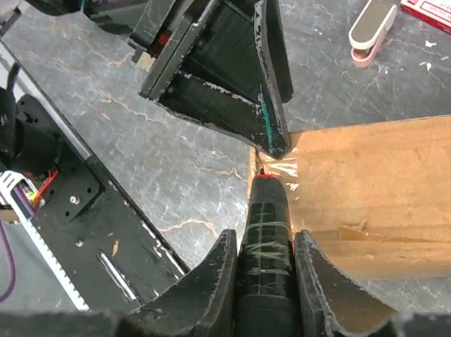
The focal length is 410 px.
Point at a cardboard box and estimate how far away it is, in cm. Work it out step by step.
Pixel: (429, 197)
Opposite edges: (406, 120), (424, 276)
Size in pixels = sqrt((424 - 406)**2 + (276 - 120)**2) = 157 px
True size ~ 8.6 cm
Depth = focal length * true size / size in pixels = 410 * 8.6 / 157 = 22.5 cm
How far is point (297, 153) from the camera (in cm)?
23.6
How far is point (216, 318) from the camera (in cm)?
7.5
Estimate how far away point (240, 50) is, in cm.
20.0
